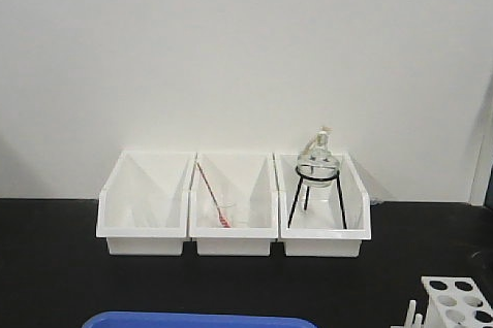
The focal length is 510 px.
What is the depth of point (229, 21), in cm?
94.7
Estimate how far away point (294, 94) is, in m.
1.000
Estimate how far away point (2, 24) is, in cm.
96.0
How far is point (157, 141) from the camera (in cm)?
105.0
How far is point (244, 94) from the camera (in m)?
1.007
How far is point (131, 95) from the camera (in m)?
1.005
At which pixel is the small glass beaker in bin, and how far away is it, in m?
(225, 207), 1.044 m
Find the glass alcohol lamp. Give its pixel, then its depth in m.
(319, 170), 0.941 m
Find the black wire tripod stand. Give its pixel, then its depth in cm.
(301, 176), 104.7 cm
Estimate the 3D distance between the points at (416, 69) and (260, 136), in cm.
32.8
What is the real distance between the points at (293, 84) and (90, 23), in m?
0.403
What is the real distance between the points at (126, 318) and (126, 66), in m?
0.492
